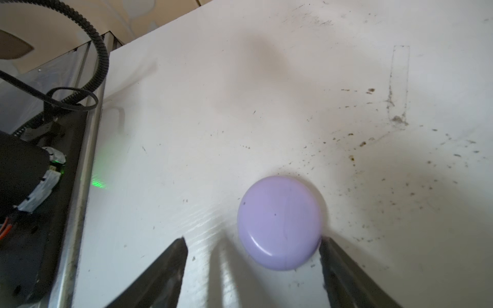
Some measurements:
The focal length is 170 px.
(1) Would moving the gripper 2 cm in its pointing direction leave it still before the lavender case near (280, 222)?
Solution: no
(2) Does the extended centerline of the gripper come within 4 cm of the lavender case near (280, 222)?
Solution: yes
